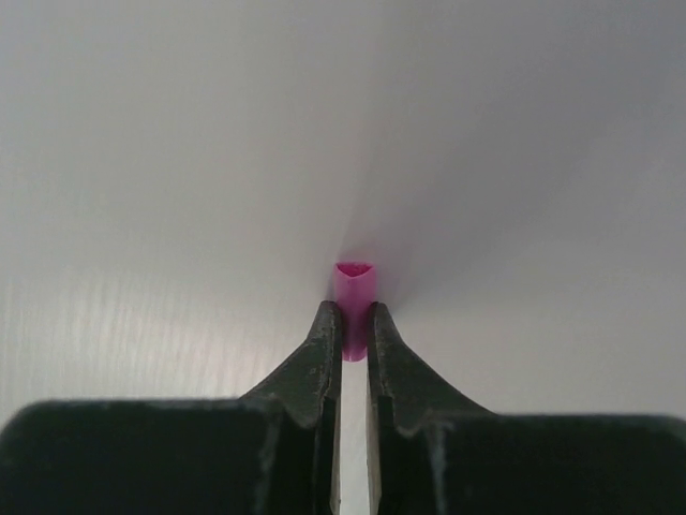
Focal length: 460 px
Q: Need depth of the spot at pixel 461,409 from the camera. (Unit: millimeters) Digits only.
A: 76
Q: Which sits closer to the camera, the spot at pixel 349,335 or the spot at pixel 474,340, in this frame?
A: spot at pixel 349,335
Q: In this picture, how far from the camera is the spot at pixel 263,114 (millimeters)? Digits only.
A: 129
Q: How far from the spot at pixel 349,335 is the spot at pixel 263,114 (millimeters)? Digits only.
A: 65
